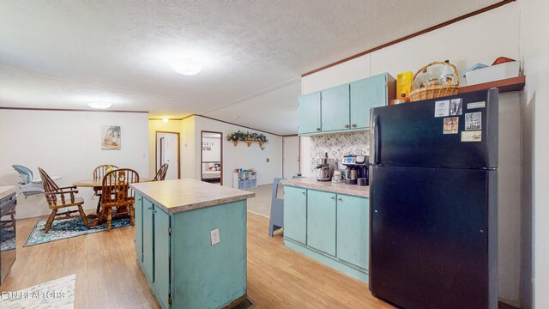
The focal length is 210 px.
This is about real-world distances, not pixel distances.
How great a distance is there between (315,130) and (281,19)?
1.28m

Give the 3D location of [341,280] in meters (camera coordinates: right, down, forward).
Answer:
(0.65, 1.22, 2.04)

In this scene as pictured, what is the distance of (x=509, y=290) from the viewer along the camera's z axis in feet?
5.40

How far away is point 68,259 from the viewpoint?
242 cm

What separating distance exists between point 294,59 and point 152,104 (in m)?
3.65

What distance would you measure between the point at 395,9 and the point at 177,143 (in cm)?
707

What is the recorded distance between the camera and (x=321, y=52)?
245cm

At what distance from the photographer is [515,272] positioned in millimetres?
1612

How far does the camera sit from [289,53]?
2.46 m

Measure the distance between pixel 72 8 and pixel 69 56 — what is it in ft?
3.49

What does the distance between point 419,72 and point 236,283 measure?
2.40m

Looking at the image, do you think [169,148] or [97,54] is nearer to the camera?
[97,54]

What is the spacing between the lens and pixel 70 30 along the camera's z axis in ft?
6.12

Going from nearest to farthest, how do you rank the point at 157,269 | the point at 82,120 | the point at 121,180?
the point at 157,269
the point at 121,180
the point at 82,120

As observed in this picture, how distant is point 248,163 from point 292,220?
5.33 meters

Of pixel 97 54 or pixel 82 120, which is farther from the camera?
pixel 82 120

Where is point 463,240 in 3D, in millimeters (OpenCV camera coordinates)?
(1176, 536, 1312)

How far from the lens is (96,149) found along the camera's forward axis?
4938 mm

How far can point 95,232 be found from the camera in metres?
3.28

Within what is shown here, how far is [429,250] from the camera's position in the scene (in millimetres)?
1431

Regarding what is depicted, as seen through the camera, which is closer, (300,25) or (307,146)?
(300,25)

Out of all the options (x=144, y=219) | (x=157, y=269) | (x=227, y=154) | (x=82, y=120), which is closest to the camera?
(x=157, y=269)

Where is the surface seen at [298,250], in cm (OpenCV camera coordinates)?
(29, 119, 263)
